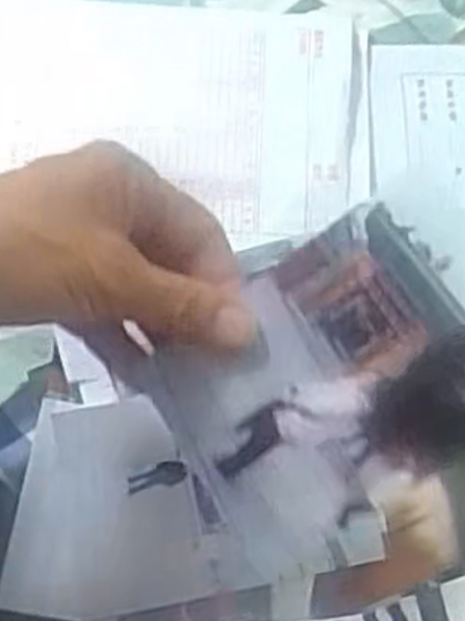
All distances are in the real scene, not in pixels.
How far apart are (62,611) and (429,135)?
0.931 feet

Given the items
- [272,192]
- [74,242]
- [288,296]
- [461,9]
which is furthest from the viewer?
[461,9]

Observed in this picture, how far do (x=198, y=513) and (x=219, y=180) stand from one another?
15.8 centimetres

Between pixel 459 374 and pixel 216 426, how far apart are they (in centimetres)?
8.7

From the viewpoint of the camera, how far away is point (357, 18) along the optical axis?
528 mm

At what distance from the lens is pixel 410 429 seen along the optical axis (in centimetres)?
33.3

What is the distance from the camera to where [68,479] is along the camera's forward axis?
0.438 metres

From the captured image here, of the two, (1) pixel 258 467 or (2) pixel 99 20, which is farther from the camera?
(2) pixel 99 20

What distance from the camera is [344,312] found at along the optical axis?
343 mm

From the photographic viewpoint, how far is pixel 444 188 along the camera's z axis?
0.500 meters

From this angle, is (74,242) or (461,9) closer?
(74,242)

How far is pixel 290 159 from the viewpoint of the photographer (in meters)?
0.490

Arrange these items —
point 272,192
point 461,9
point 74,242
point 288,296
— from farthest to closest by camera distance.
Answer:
point 461,9 → point 272,192 → point 288,296 → point 74,242

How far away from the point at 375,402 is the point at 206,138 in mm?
201

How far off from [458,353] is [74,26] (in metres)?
0.300

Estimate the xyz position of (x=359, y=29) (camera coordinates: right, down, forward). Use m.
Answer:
(0.065, -0.143, 0.526)

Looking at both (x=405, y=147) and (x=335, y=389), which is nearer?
(x=335, y=389)

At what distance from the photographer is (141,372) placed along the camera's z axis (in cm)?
36.7

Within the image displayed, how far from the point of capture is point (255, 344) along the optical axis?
1.151ft

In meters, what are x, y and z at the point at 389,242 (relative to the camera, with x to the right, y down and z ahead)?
(0.052, -0.022, 0.335)

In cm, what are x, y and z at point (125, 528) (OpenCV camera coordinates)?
(-4.5, 9.2, 42.8)

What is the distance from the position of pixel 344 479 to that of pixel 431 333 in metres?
0.057

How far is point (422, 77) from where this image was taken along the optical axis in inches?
20.42
